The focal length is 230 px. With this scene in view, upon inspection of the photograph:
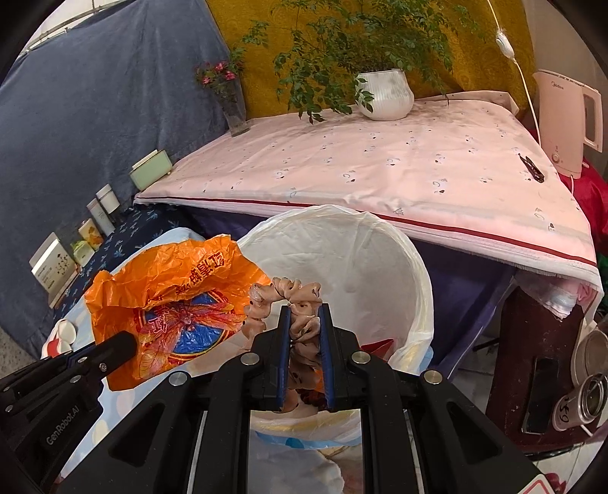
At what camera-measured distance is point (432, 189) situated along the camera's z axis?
0.24 meters

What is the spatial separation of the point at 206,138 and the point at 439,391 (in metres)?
1.35

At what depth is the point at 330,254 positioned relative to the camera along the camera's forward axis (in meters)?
0.32

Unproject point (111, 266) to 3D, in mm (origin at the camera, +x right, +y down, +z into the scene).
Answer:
(-649, 38, 586)

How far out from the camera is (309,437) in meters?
0.12

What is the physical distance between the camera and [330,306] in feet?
1.25

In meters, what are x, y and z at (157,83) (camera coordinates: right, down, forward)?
(-0.708, -0.820, 0.726)

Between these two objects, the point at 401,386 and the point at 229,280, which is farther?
the point at 229,280

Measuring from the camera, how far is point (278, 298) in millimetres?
131

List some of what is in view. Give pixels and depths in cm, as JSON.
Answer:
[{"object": "white-lined trash bin", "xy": [414, 289], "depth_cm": 18.7}]

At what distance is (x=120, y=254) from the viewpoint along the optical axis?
0.62 metres

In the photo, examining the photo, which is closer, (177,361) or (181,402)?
(181,402)

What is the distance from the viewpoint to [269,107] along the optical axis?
39.59 inches

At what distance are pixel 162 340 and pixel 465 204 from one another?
0.30 meters

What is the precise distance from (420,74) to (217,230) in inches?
35.76

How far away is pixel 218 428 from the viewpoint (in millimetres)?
46

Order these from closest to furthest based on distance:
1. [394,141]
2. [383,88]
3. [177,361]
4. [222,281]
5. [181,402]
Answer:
[181,402] → [177,361] → [222,281] → [394,141] → [383,88]
